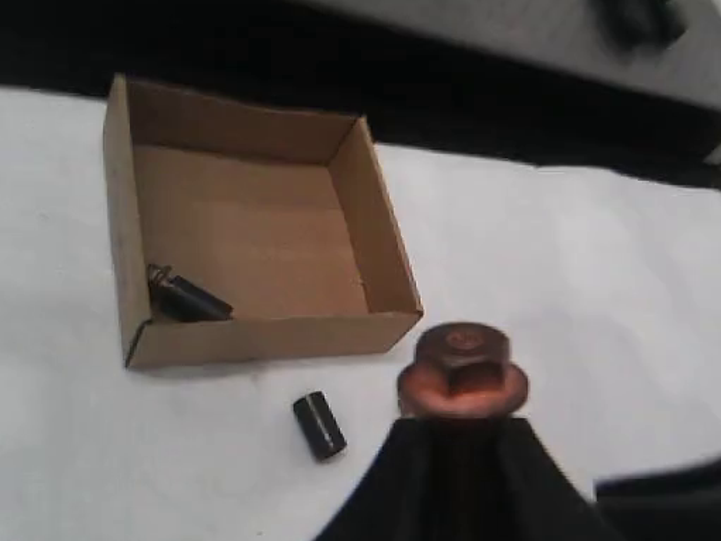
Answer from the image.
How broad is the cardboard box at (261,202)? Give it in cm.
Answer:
roughly 16 centimeters
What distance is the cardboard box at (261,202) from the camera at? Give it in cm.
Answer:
44 centimeters or so.
